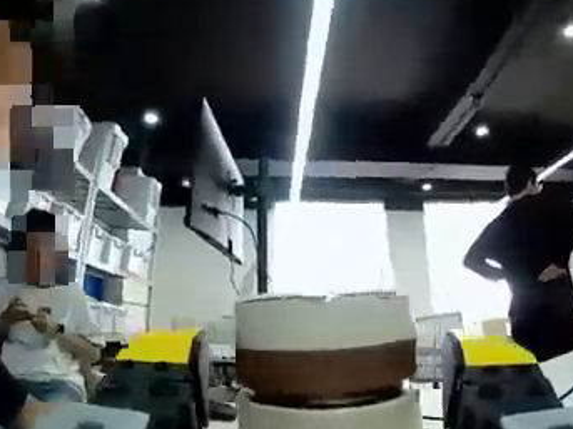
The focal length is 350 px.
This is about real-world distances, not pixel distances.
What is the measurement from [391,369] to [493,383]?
3.2 centimetres

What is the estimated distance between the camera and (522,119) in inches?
122.57

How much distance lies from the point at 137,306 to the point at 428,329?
2769 millimetres

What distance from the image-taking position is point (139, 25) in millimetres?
2273

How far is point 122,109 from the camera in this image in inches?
129.10

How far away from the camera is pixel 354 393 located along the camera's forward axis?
9.2 cm

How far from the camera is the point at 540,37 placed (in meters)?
2.032

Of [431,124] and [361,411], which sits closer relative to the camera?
[361,411]

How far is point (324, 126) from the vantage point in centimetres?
358.4

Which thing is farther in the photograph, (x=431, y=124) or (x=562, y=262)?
(x=431, y=124)

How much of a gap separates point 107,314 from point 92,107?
2.170 metres

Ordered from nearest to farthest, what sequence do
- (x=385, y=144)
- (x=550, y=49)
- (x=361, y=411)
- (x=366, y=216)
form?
(x=361, y=411), (x=550, y=49), (x=385, y=144), (x=366, y=216)

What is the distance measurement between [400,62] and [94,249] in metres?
2.781

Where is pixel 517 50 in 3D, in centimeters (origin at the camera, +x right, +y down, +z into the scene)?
(190.5, -133.3, 223.7)

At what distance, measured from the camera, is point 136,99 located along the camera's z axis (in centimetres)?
312.7

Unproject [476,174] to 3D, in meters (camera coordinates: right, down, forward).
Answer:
(2.553, -0.501, 4.234)

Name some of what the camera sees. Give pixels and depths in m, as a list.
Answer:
- cup lid (324, 344): 0.094 m

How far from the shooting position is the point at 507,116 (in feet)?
10.165
